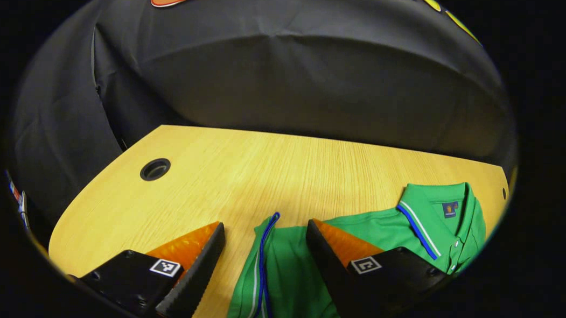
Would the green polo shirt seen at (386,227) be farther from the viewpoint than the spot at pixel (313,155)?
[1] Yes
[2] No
[2] No
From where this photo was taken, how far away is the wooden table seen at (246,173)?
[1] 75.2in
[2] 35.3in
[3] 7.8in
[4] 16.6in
[3] 7.8in
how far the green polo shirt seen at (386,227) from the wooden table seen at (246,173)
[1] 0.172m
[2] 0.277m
[1] 0.172m
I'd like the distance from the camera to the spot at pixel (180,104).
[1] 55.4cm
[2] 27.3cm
[2] 27.3cm
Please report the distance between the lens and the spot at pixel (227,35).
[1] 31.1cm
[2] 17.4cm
[2] 17.4cm
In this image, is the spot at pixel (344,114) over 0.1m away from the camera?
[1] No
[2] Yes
[2] Yes
